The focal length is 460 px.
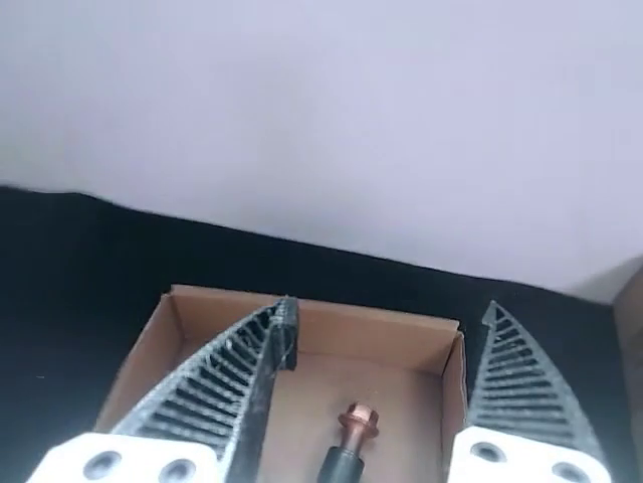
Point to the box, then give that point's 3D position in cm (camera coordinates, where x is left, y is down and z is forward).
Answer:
(402, 337), at (-4.4, 5.4, 23.9)

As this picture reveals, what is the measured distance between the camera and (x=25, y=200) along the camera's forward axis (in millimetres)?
349

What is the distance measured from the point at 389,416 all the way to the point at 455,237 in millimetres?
120

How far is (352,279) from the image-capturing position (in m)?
0.297

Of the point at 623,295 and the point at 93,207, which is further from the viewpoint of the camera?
the point at 93,207

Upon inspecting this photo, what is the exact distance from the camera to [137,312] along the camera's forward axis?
0.924 ft

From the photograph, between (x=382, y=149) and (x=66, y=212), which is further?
(x=66, y=212)

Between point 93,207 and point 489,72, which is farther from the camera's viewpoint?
point 93,207

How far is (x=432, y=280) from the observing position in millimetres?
295

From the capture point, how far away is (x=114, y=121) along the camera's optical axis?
0.954 ft

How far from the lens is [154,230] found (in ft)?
1.072

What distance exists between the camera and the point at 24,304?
0.944 feet

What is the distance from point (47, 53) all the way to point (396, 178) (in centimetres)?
21.4

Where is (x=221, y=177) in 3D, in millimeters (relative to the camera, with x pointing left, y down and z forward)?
(65, -38, 305)

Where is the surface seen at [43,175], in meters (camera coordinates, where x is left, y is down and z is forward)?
(0.209, -0.045, 0.350)

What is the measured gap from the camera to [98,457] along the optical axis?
2.89 inches

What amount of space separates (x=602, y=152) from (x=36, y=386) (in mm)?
323

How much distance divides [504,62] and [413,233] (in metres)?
0.123
